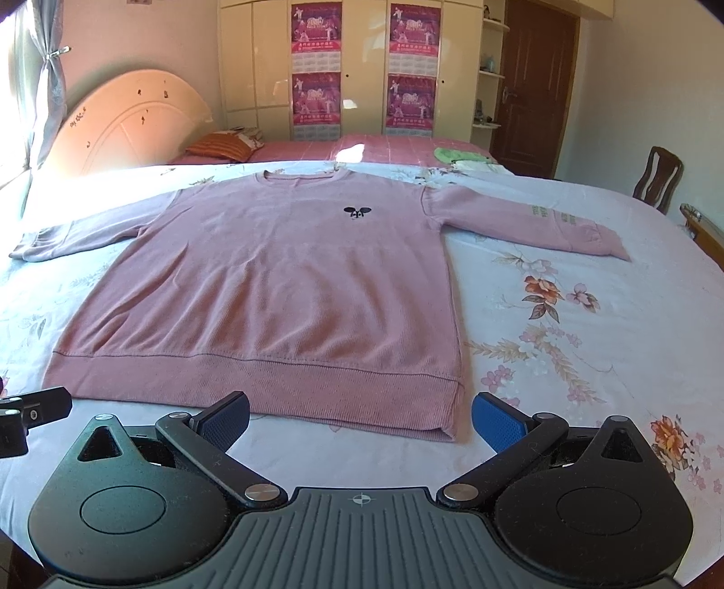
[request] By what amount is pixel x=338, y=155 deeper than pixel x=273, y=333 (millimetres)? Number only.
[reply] 1299
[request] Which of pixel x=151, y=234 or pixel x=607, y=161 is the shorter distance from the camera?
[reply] pixel x=151, y=234
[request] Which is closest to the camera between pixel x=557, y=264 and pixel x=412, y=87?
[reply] pixel x=557, y=264
